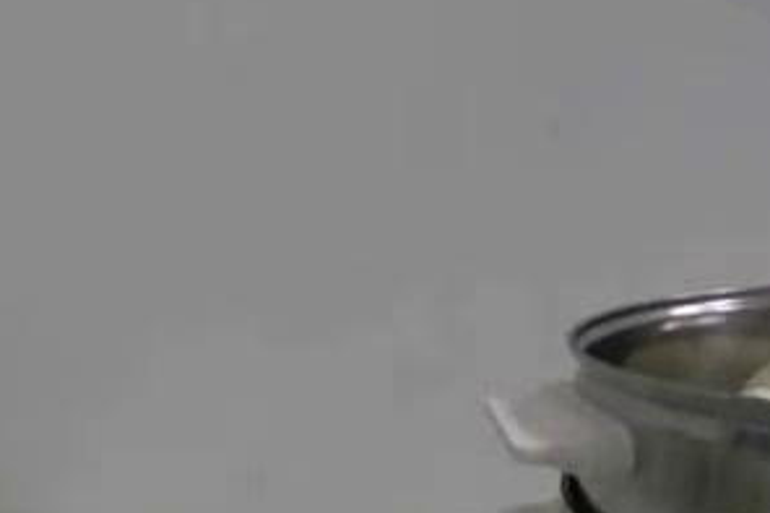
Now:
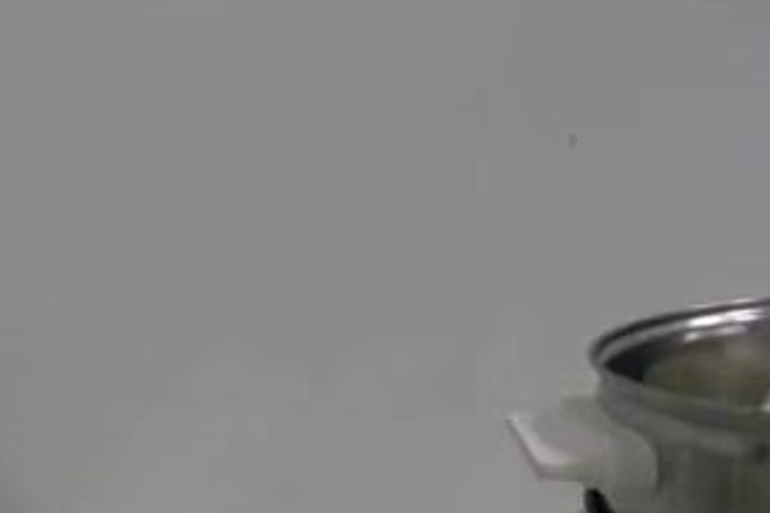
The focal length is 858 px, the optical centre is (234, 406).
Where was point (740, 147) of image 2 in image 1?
[722, 139]
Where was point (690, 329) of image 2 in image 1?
[670, 318]
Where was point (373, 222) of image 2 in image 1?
[355, 206]
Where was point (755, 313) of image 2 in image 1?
[735, 304]
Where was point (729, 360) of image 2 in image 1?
[707, 350]
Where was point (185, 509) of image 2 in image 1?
[161, 493]
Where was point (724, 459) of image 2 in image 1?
[702, 445]
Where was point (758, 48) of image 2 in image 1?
[743, 39]
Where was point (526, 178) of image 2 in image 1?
[510, 165]
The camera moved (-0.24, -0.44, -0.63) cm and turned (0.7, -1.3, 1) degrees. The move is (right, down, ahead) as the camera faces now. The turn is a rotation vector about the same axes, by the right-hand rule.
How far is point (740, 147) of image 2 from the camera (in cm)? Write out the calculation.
Same point in image 1: (722, 139)
Lens distortion: small
Without the rotation = (722, 139) rotated by (-0.7, 1.3, -1) degrees = (741, 138)
Disparity in y = 138 - 147 = -9 px, too small to triangulate
Depth by eye ≈ 61.2 cm
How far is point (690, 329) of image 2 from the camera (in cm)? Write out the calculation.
Same point in image 1: (670, 318)
Lens distortion: small
Without the rotation = (670, 318) rotated by (-0.7, 1.3, -1) degrees = (693, 320)
Disparity in y = 320 - 329 = -9 px, too small to triangulate
Depth by eye ≈ 45.4 cm
